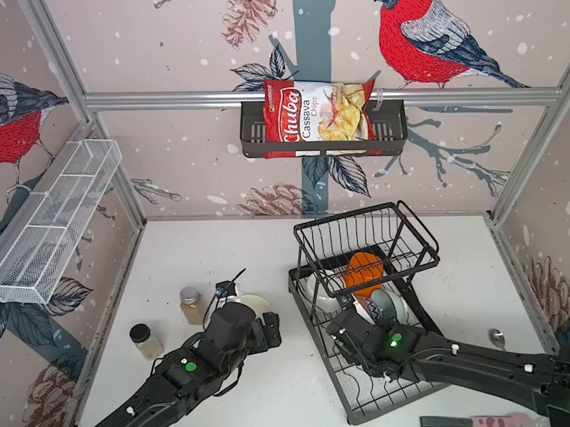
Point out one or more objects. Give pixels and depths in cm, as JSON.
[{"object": "red cassava chips bag", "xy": [293, 110], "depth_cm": 87.8}, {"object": "pink handled knife", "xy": [496, 422], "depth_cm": 79.9}, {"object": "metal spoon", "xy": [497, 337], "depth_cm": 94.5}, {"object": "black lidded spice jar", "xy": [139, 332], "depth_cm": 86.5}]
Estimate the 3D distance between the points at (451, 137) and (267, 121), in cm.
53.9
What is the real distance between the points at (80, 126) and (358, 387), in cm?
93.5
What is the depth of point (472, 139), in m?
1.069
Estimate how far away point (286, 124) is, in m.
0.884
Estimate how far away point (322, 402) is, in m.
0.859
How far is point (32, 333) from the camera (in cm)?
79.4
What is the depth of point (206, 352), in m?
0.593
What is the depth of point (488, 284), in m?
1.058
